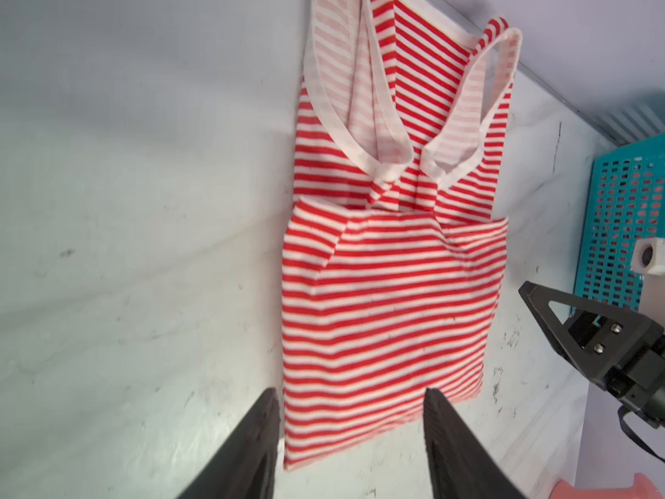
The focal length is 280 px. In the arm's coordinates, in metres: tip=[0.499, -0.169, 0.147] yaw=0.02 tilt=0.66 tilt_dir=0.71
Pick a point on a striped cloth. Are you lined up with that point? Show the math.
Striped cloth: at (394, 250)
Spot straight below the gripper: (262, 313)
Gap right in the picture: about 0.099 m
Gap up in the picture: about 0.039 m
Picture right, in the arm's axes = (cos(yaw), sin(yaw)) = (cos(0.02), sin(0.02)) = (1.000, 0.020)
Picture up, in the arm's axes = (-sin(yaw), cos(yaw)) = (-0.020, 1.000)
Move = gap right * picture right + gap up * picture up = 0.099 * (1.000, 0.020) + 0.039 * (-0.020, 1.000) = (0.098, 0.041) m
Goal = tip + move = (0.499, -0.169) + (0.098, 0.041) = (0.597, -0.128) m
Length of the move = sqrt(0.098^2 + 0.041^2) = 0.106 m
Lined up (within 0.02 m)? 0.106 >= 0.02, so no
